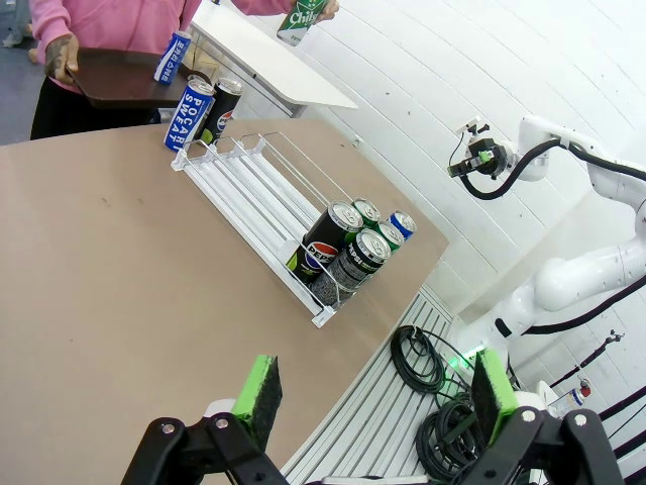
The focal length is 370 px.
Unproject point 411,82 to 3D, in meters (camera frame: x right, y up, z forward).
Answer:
(0.484, 0.897, 1.819)

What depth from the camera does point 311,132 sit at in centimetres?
104.5

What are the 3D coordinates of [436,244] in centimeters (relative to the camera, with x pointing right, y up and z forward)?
(32.8, 0.8, 101.8)

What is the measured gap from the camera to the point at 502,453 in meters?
0.07

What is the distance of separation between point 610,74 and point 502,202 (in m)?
0.94

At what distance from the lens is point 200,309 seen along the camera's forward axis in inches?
17.54

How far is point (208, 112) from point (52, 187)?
1.067 feet

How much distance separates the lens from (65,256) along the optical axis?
370mm

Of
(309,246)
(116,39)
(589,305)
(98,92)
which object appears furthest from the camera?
(589,305)

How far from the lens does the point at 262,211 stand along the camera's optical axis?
2.123 feet

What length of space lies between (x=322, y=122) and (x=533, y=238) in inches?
51.27

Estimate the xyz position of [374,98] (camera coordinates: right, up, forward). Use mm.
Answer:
(299, 846, 1959)

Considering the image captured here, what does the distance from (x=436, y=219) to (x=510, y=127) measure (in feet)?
2.18

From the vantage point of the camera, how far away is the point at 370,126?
2031 mm

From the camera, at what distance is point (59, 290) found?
0.34m

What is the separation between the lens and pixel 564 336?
173.5cm

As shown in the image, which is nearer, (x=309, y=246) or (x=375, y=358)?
(x=309, y=246)

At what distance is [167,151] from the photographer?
61.4 centimetres

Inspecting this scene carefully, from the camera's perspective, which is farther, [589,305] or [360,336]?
[589,305]

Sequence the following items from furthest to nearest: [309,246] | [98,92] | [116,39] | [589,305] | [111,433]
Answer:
[589,305]
[116,39]
[98,92]
[309,246]
[111,433]

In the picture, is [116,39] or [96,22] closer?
[96,22]

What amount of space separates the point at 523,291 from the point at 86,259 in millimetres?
940

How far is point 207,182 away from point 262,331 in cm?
29.1
